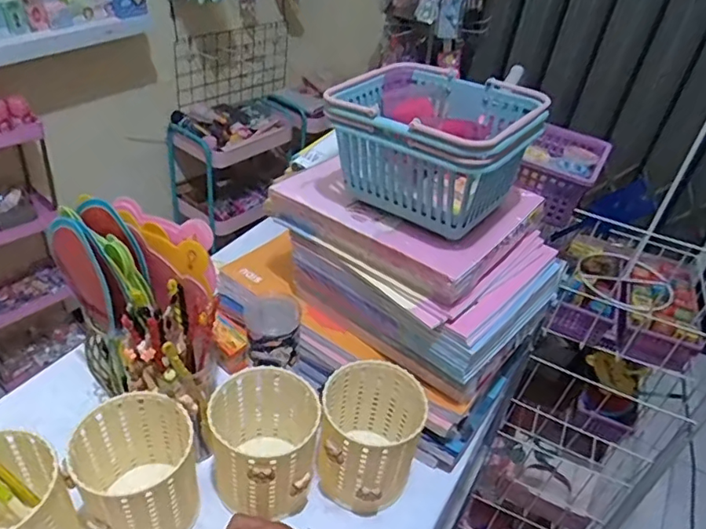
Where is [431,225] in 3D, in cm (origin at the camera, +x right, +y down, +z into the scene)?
(6.5, -3.2, 45.3)

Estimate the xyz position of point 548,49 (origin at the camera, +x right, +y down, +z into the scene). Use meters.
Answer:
(0.666, -0.735, 1.854)

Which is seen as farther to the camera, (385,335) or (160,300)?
(385,335)

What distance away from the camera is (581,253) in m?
1.07

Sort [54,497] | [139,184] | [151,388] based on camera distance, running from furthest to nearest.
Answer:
[139,184], [151,388], [54,497]

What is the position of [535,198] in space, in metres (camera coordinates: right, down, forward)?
(0.172, -0.062, 0.512)

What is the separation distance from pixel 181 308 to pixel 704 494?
6.526 ft

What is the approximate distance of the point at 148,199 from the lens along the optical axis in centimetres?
182.2

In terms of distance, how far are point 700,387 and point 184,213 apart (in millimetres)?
1673

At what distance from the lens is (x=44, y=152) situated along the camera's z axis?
1450 millimetres

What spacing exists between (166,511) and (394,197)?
301 millimetres

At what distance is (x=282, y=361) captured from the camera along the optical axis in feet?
1.59

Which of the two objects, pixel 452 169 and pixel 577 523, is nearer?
pixel 452 169

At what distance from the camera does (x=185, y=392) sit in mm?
418

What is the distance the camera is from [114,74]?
1557 millimetres

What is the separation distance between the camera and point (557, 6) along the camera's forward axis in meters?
1.75

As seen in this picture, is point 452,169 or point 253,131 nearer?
point 452,169

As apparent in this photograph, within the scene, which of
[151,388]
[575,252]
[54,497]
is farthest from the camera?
[575,252]

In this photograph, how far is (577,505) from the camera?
122.6 centimetres

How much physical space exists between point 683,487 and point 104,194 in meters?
1.88

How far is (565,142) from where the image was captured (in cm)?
64.3

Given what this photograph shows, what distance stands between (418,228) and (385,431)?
198mm

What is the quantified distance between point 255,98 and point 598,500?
66.07 inches
